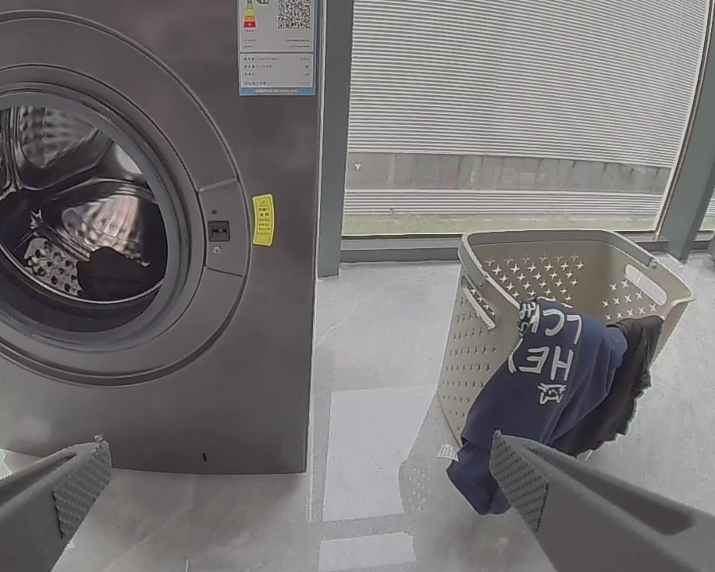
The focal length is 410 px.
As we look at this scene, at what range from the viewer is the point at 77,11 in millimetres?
245

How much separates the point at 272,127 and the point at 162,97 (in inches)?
4.13

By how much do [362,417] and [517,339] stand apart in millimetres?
379

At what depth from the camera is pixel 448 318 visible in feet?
3.58

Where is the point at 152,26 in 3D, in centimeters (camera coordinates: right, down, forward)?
(-16.6, -21.6, 26.8)

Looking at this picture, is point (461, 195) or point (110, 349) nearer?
point (110, 349)

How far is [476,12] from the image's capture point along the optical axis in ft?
3.33

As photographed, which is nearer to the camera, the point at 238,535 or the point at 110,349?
the point at 110,349

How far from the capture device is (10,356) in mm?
440

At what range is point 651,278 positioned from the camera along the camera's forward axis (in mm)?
693

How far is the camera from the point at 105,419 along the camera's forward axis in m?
0.52

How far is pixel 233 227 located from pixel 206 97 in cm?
13.4

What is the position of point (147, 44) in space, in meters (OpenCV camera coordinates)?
(-0.174, -0.205, 0.276)

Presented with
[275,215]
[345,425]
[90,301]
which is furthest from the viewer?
[345,425]

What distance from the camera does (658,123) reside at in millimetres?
1342

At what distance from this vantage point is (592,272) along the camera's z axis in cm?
80.6

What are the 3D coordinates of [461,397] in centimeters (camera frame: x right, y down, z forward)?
(19.0, 20.2, 72.9)

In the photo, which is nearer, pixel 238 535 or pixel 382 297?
pixel 238 535

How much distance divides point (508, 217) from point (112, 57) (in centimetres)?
138.3

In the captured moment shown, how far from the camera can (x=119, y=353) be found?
1.526ft

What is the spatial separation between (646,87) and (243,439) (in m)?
1.71

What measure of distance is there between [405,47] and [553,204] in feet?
2.65

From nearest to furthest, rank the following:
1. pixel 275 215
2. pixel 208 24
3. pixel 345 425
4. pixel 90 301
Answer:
pixel 208 24 < pixel 275 215 < pixel 90 301 < pixel 345 425
